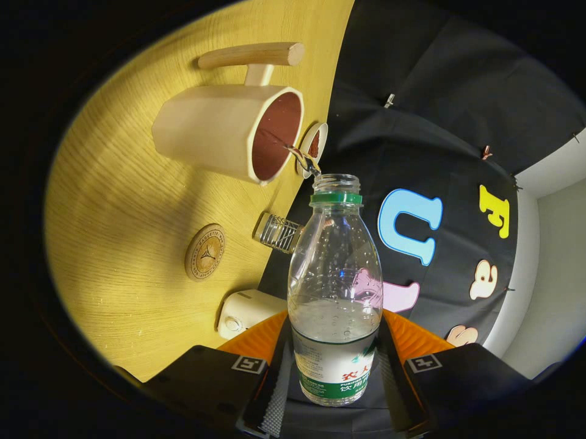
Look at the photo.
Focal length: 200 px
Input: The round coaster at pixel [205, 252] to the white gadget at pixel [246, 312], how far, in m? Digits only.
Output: 0.170
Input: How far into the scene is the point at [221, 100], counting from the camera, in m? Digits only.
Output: 0.091
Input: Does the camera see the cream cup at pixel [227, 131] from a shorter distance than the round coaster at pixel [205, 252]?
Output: Yes.
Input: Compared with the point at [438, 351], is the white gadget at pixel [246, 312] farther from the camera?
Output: Yes.
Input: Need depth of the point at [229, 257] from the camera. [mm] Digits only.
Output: 376
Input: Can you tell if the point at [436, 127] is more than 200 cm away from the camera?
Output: No.
